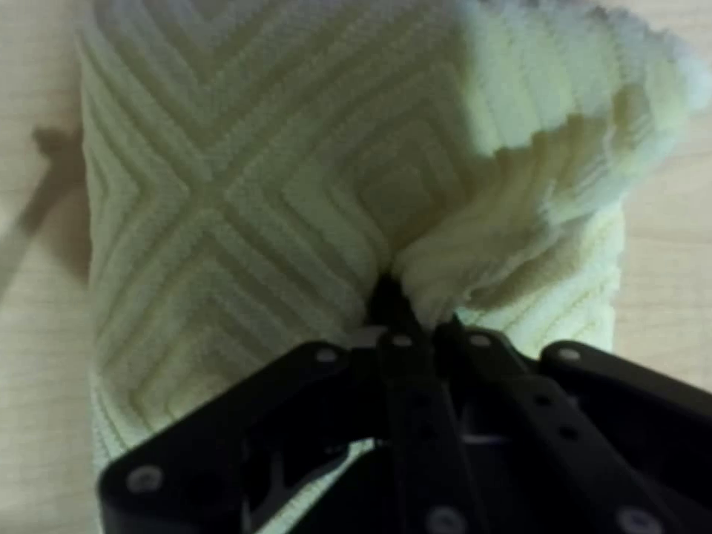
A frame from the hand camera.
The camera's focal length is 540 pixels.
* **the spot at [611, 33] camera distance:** 14 cm.
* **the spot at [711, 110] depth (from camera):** 20 cm.
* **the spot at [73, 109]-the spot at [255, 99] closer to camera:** The spot at [255, 99].
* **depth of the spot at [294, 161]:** 15 cm.
